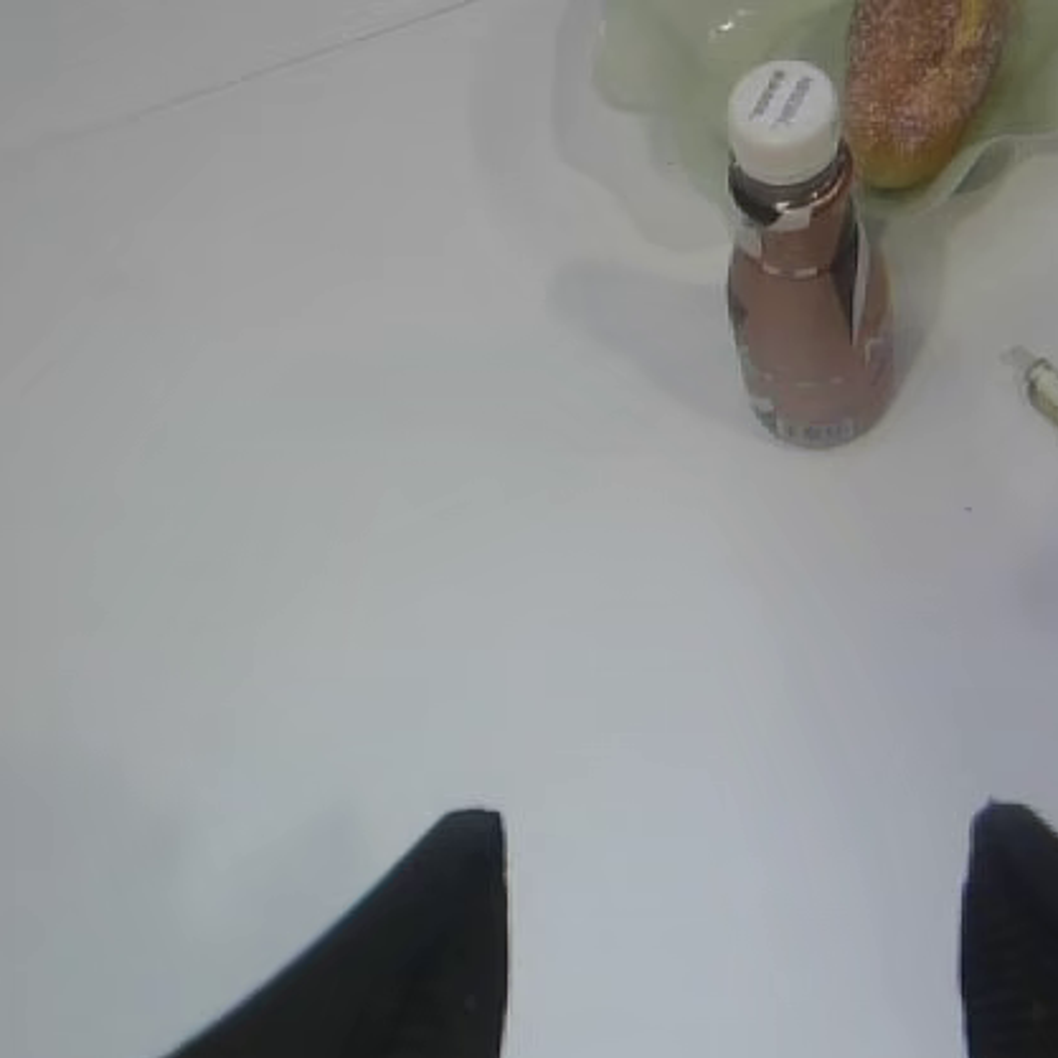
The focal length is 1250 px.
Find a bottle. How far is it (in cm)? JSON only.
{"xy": [805, 285], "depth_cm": 40.2}
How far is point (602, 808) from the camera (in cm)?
45.7
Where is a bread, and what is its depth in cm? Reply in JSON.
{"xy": [924, 57], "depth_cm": 49.0}
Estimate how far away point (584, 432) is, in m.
0.52
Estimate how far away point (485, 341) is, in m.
0.54
